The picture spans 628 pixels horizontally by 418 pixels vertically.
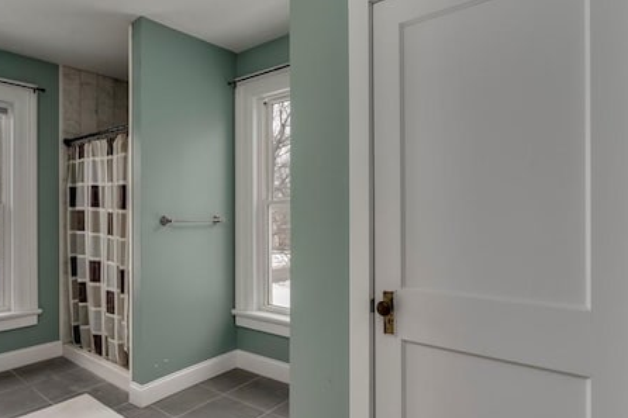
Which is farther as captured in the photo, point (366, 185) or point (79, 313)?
point (79, 313)

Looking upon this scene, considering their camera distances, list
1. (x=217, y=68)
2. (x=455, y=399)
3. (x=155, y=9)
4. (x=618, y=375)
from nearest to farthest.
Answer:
(x=618, y=375), (x=455, y=399), (x=155, y=9), (x=217, y=68)

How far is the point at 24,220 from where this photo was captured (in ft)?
9.94

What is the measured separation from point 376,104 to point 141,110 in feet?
5.42

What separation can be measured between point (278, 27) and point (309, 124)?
4.58 ft

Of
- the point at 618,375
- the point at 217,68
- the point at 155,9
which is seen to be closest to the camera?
the point at 618,375

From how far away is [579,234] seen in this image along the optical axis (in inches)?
47.9

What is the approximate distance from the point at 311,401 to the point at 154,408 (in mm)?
1273

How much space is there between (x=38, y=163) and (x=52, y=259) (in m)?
0.80

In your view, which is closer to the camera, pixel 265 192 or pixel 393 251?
pixel 393 251

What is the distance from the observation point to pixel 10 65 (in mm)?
2979

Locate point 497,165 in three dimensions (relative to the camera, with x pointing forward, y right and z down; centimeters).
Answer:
(133, 56, -14)

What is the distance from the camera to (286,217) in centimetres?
301

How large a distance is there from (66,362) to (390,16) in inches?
134

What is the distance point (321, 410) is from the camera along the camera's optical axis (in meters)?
1.70

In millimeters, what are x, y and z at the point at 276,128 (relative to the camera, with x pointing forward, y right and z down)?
(3072, -294, -607)

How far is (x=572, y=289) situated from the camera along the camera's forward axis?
1226 millimetres

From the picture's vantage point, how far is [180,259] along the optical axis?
2756 mm

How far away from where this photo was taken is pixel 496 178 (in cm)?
133

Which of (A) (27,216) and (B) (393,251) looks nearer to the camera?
(B) (393,251)

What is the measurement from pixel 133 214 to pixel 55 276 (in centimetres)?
131

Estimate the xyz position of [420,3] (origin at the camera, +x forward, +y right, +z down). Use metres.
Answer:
(1.46, 0.36, -0.71)

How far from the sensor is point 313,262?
5.68ft
